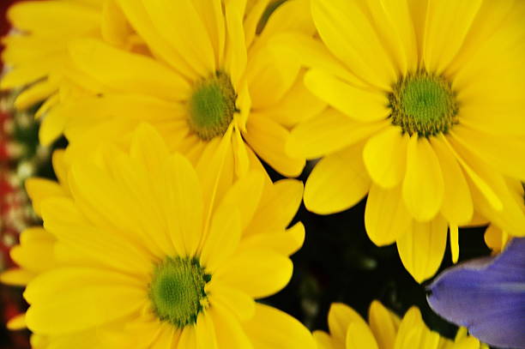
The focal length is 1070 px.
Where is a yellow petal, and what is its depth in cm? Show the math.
Pixel: (128, 71)
Edges: (70, 50), (188, 93)
Apparent size = √((188 - 70)² + (93 - 50)²) = 126 px
True size ≈ 2.6 cm
Depth = focal length × true size / apparent size = 1070 × 2.6 / 126 = 22.1 cm
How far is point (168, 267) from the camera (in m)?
0.22
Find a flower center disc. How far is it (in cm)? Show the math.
Pixel: (178, 291)
Edges: (176, 326), (181, 258)
Apparent size = √((181 - 176)² + (326 - 258)²) = 68 px
True size ≈ 1.4 cm
Depth = focal length × true size / apparent size = 1070 × 1.4 / 68 = 22.0 cm
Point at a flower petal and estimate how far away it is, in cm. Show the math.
Pixel: (348, 97)
Edges: (304, 77), (389, 115)
Apparent size = √((389 - 304)² + (115 - 77)²) = 93 px
True size ≈ 1.7 cm
Depth = focal length × true size / apparent size = 1070 × 1.7 / 93 = 19.6 cm
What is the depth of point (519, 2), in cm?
20.1
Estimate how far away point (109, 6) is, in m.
0.22
